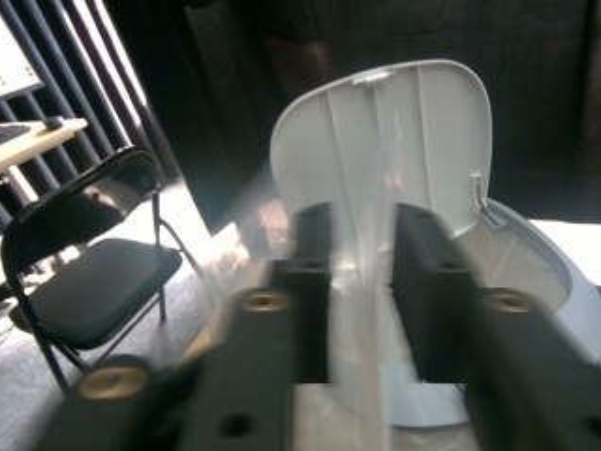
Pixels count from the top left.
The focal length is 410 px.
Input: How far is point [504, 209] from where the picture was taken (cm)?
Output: Somewhere near 31.3 cm.
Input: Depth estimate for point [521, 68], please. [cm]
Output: Around 106.2 cm.
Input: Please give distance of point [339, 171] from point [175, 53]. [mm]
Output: ~1236 mm
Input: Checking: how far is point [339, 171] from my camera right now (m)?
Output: 0.305 m from the camera.
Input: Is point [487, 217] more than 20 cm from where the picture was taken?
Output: yes
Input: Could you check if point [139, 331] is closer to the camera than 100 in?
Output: yes
